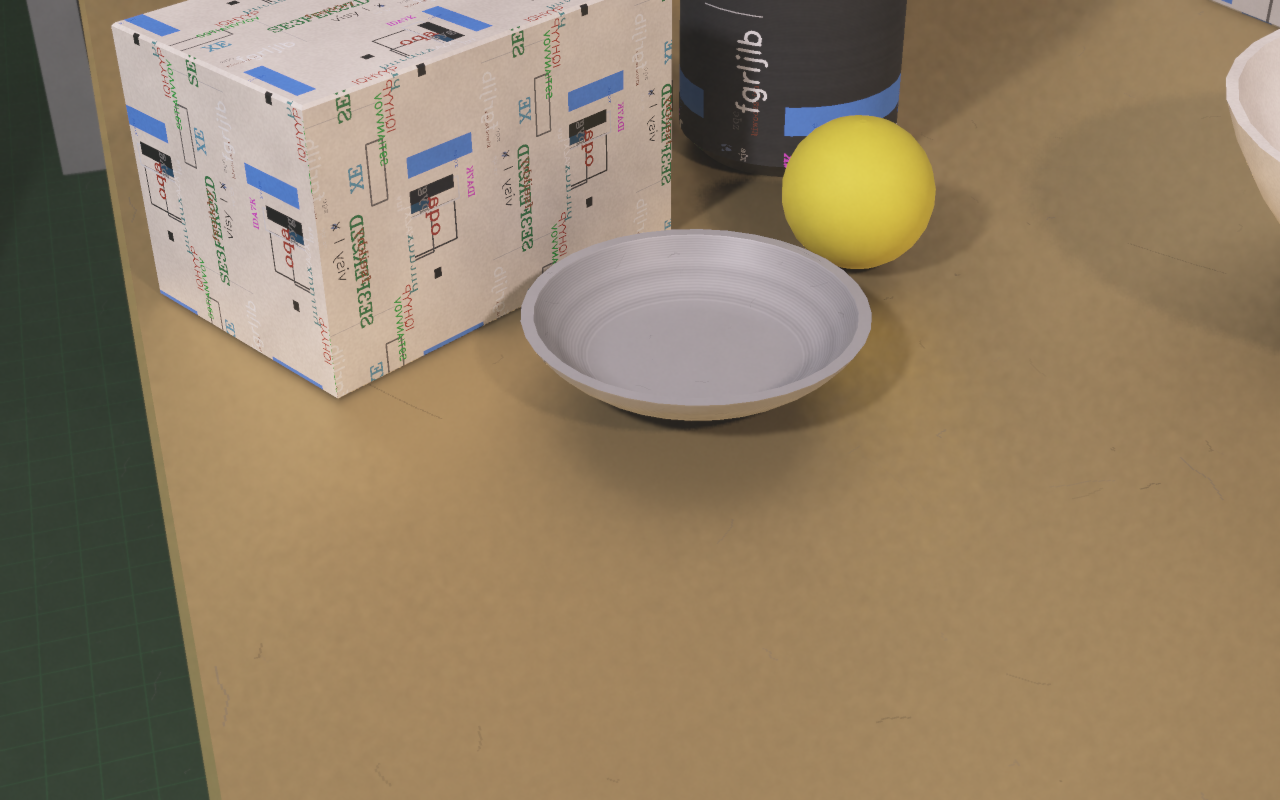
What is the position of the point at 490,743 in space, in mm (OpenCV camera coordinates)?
(-27, 61, 302)

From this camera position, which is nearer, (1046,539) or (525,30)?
(1046,539)

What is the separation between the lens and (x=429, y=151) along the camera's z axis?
15.24 inches

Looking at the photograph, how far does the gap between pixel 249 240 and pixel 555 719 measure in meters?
0.150

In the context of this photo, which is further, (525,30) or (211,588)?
(525,30)

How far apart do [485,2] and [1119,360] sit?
0.577 ft

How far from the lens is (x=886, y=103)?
0.491 meters

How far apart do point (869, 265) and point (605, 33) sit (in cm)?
9.0

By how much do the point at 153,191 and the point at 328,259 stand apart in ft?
0.224

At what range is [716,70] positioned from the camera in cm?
48.0

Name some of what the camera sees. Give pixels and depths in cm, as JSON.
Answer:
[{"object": "box", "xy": [389, 162], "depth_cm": 37.9}]

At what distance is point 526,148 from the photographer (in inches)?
16.16

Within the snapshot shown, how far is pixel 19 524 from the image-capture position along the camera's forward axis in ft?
5.385

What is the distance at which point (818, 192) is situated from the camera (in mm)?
426

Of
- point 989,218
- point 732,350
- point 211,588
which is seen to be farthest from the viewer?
point 989,218

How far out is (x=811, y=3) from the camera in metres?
0.460

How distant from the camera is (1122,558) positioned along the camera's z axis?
1.131 ft

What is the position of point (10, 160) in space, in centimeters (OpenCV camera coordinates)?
(-87.1, -33.1, 233.9)
